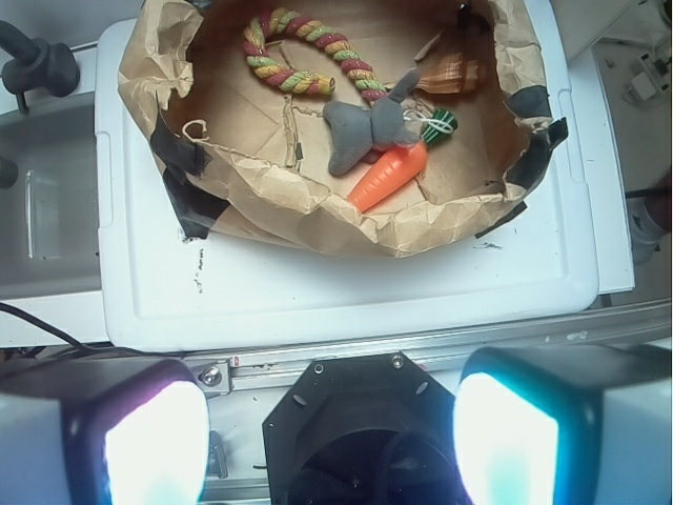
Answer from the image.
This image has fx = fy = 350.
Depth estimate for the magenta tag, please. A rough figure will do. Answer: I don't see the magenta tag anywhere in the frame.
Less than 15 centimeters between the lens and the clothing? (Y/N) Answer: I can't tell, because I don't see any clothing.
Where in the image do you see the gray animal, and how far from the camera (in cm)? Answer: (365, 133), 26 centimeters
